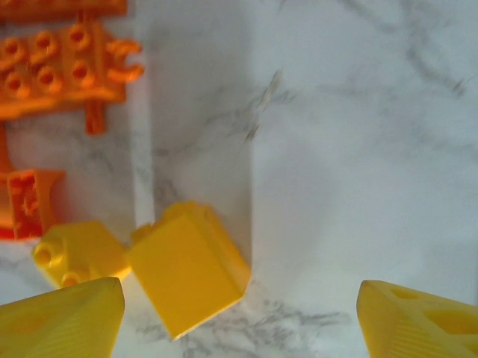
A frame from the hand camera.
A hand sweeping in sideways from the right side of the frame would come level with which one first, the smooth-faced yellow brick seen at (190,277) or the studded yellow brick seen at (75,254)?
the smooth-faced yellow brick
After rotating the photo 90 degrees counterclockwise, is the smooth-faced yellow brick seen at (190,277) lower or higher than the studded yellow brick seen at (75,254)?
higher
